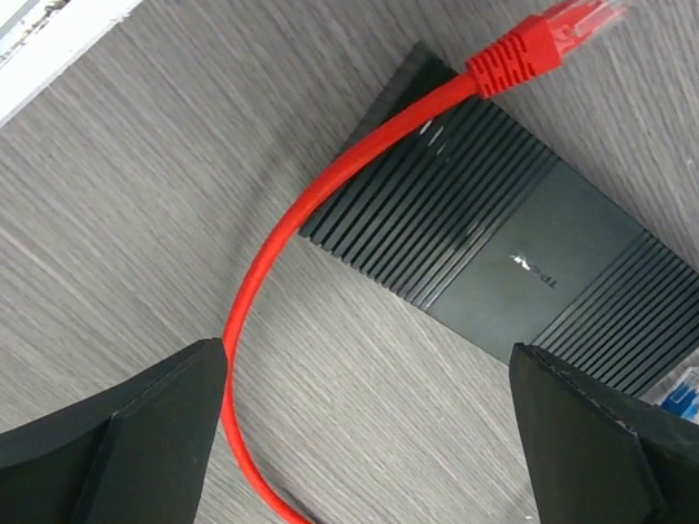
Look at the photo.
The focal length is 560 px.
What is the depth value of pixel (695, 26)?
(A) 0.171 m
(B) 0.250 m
(A) 0.171 m
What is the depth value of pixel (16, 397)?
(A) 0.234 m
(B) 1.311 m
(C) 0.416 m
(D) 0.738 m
(A) 0.234 m
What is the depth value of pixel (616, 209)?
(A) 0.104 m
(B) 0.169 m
(B) 0.169 m
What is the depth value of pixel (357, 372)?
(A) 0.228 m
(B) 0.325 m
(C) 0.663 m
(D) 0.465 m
(A) 0.228 m
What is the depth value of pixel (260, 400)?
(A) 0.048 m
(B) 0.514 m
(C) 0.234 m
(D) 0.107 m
(C) 0.234 m
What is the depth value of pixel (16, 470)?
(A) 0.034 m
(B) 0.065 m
(B) 0.065 m
